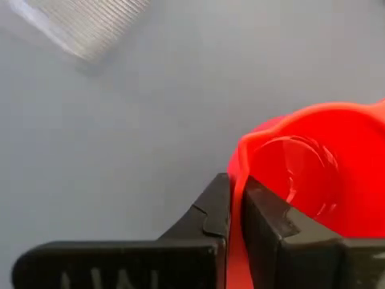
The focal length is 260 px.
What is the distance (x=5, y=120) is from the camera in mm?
217

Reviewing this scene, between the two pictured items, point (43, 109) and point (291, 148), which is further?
point (43, 109)

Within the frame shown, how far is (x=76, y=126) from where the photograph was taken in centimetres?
20.6

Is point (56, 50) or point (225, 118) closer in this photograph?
point (225, 118)

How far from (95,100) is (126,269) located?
0.623ft

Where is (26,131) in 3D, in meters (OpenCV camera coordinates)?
(-0.128, -0.010, 0.212)

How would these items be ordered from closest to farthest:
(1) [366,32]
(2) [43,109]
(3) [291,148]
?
(3) [291,148]
(1) [366,32]
(2) [43,109]

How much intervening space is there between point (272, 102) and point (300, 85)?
0.023 metres

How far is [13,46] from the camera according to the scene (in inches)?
9.01

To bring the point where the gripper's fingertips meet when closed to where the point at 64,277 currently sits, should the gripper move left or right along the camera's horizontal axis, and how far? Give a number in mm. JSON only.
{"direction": "left", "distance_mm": 37}

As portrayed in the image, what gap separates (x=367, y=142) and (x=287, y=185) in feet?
0.148

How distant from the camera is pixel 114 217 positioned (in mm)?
188

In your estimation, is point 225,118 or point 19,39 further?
point 19,39

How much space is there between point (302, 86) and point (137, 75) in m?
0.123

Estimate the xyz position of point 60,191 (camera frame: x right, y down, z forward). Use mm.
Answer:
(-96, 34, 198)

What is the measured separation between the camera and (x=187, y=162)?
186 mm

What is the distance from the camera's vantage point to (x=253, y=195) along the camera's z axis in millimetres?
83

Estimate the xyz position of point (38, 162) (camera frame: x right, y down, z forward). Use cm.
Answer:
(-11.5, 1.3, 20.6)

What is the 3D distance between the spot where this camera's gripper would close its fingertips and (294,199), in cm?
4.9

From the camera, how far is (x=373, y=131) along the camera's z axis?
11.9 centimetres

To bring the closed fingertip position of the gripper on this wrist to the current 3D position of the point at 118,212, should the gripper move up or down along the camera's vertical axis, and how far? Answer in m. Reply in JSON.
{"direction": "down", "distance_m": 0.028}

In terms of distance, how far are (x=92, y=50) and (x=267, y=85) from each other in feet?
0.459

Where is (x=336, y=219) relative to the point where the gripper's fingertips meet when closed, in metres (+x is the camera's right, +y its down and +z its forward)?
(0.057, 0.020, 0.024)

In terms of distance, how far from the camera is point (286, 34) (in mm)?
191

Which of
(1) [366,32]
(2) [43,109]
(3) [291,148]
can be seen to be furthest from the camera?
(2) [43,109]

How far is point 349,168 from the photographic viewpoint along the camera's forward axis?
0.427 ft

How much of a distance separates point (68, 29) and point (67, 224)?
0.154 meters
